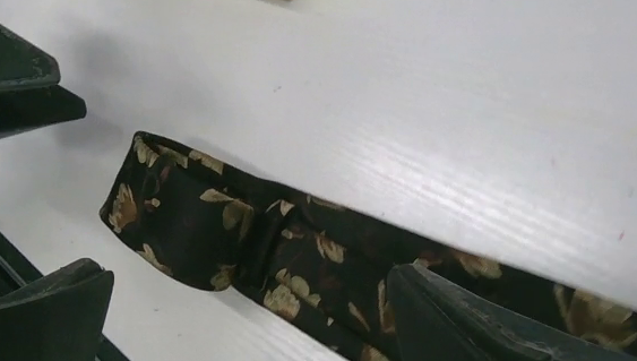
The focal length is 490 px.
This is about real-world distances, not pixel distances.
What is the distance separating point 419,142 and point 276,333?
12.4cm

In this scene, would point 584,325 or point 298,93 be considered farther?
point 298,93

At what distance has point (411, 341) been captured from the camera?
13.3 cm

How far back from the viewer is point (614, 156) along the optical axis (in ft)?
0.725

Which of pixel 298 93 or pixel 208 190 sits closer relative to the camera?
pixel 208 190

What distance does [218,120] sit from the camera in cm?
31.1

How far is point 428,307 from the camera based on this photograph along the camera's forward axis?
0.120 m

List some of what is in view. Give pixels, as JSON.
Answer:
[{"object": "tie", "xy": [232, 228]}]

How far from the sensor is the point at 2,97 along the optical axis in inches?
11.73

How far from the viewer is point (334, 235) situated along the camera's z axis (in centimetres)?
25.0

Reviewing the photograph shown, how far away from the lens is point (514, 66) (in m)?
0.248

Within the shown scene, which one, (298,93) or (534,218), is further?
(298,93)

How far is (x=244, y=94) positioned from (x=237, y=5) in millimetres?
68

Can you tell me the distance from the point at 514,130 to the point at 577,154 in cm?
2.8

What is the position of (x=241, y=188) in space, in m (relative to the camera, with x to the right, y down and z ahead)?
(-0.045, 0.005, 0.283)

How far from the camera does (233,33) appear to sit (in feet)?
1.068

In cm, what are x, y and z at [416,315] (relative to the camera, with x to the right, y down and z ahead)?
(2.5, 3.5, 12.9)

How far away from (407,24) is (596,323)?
0.558 ft
